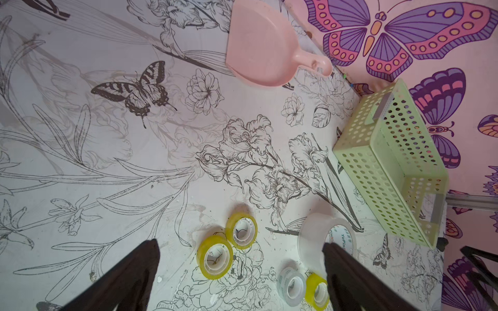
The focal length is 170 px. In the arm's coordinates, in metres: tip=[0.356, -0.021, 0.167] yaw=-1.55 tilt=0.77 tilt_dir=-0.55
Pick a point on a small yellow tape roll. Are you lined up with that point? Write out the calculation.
Small yellow tape roll: at (215, 253)
Where the gripper would land if lowered straight down: (185, 210)
Gap right in the image ≈ 0.041 m
Gap up in the image ≈ -0.056 m
Image right, in the arm's axes = (cos(yaw), sin(yaw)) = (cos(-1.55), sin(-1.55)) = (0.021, -1.000)
Image up, in the arm's axes = (-sin(yaw), cos(yaw)) = (1.000, 0.021)
Move = gap right · image right + gap up · image up = 0.041 · (0.021, -1.000) + (-0.056) · (1.000, 0.021) = (-0.055, -0.042) m
Target = tip + move = (0.356, -0.021) + (-0.055, -0.042) = (0.301, -0.063) m
Length of the move = √((-0.055)² + (-0.042)²) = 0.069 m
Lined up (within 0.02 m)? 0.069 ≥ 0.02, so no
